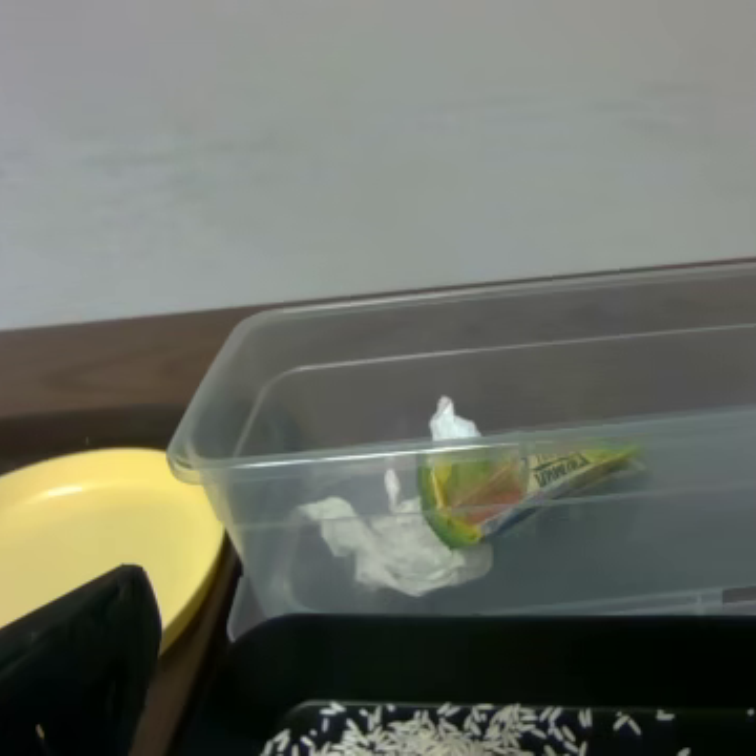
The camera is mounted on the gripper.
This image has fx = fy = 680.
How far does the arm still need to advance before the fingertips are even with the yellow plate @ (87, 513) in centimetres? approximately 24.1 cm
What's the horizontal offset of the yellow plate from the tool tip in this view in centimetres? 22.3 cm to the left
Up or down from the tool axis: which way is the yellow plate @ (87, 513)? down
